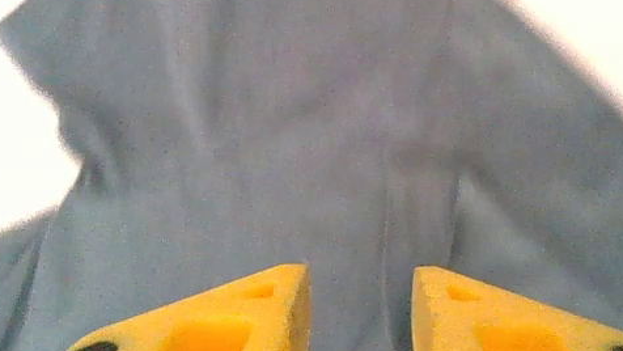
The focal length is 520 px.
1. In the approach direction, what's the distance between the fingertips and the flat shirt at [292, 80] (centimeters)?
Around 16 centimeters
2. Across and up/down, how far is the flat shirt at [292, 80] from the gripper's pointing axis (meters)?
0.03 meters left; 0.03 meters down
